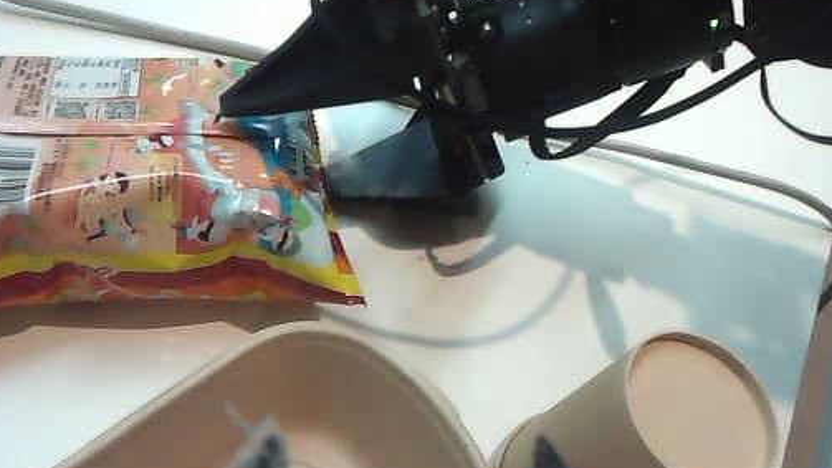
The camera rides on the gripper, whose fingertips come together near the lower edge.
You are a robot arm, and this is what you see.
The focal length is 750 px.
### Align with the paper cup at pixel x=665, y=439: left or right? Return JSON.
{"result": "right"}

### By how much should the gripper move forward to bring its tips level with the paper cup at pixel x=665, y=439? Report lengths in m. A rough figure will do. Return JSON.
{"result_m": 0.09}

